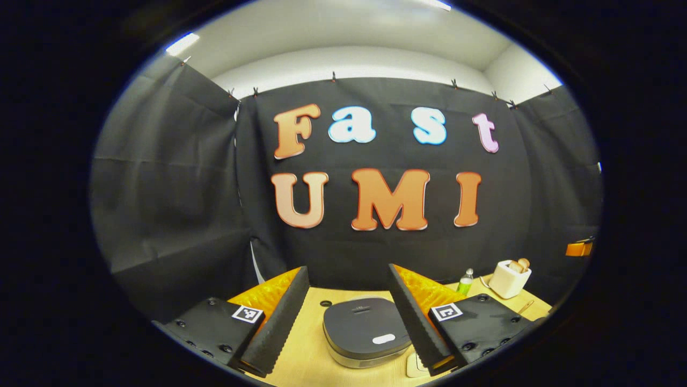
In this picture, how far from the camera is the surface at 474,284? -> 0.620 m.
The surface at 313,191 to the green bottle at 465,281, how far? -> 0.868 m.
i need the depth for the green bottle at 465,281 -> 0.499 m.
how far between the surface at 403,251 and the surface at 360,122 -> 0.770 m.
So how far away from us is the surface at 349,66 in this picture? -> 0.796 m.
